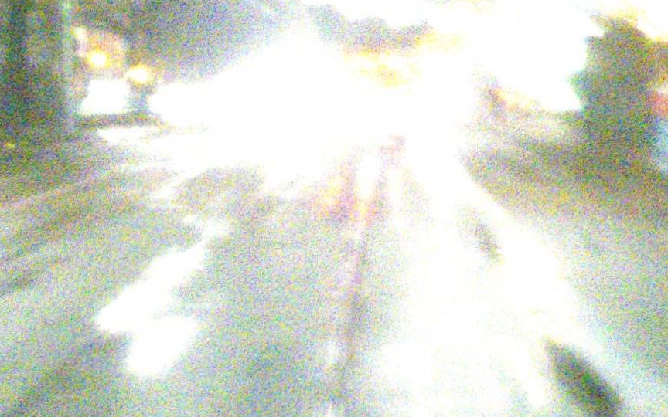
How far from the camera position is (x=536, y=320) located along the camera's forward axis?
1649 cm

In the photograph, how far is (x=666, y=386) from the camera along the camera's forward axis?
13.2 meters

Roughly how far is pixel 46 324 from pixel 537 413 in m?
5.09

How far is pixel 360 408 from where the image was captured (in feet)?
39.9

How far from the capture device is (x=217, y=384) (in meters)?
13.3

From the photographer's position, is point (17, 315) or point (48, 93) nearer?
point (17, 315)

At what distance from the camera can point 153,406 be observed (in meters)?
11.9

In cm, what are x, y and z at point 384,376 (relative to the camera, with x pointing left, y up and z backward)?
(-26, -85, -1352)

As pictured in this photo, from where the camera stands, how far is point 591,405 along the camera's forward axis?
12.4 meters

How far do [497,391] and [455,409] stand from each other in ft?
1.17

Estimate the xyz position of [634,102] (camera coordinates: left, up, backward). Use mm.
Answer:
(-8085, 2832, -71100)

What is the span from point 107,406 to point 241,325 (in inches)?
139

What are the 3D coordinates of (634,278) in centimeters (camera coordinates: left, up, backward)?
(-225, -52, -1985)

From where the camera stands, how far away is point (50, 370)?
14588mm

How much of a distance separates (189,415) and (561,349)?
3487 mm

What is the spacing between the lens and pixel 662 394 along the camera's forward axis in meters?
12.8

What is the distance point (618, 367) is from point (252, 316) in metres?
3.70

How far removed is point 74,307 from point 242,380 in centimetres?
458

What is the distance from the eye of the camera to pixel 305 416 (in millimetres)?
12065
